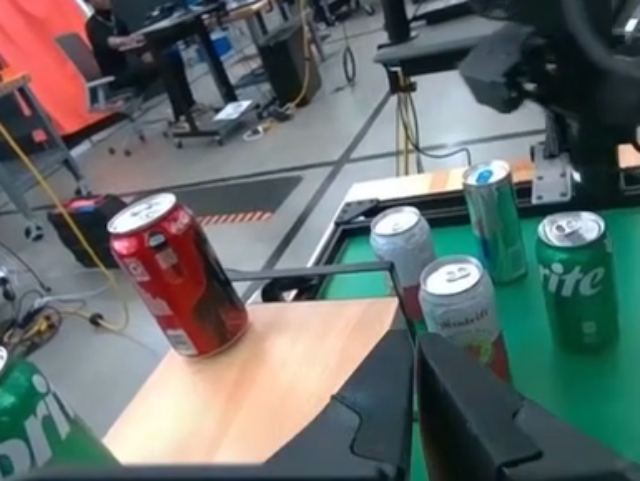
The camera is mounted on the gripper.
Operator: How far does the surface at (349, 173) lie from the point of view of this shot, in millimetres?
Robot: 3069
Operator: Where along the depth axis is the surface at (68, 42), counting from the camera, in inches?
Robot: 186.4
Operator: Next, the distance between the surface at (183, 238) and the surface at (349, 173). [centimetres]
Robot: 271.6
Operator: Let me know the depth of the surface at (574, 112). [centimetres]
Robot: 37.4
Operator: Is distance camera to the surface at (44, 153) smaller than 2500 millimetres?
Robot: no
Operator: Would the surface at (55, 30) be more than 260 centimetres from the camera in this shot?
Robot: yes
